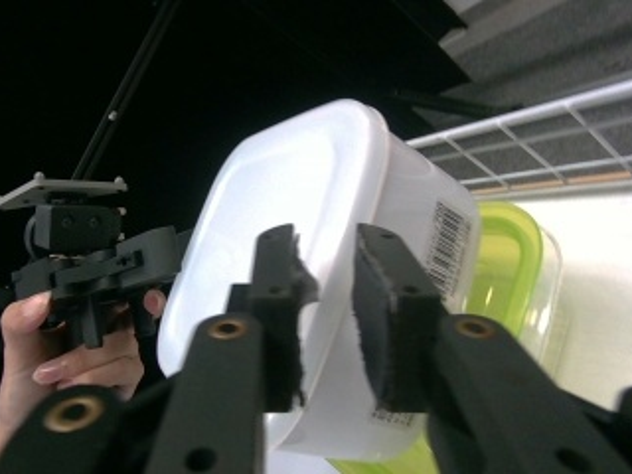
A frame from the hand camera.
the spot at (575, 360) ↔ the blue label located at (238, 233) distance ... Can't see any blue label.
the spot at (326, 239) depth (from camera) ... 11 centimetres.
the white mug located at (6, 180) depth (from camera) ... No white mug in view.
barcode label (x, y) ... (445, 241)
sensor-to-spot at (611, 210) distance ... 18 centimetres.
